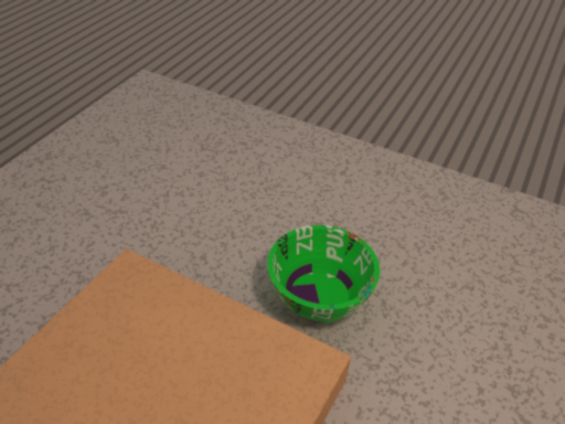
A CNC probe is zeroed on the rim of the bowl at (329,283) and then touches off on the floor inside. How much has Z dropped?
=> 3.6 centimeters
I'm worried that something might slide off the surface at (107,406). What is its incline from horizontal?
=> 0 degrees
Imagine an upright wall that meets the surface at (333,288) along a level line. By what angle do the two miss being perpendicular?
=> 0 degrees
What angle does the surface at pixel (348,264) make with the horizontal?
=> 64 degrees
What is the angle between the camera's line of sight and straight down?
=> 47 degrees
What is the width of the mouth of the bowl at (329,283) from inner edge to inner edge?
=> 7.7 centimeters
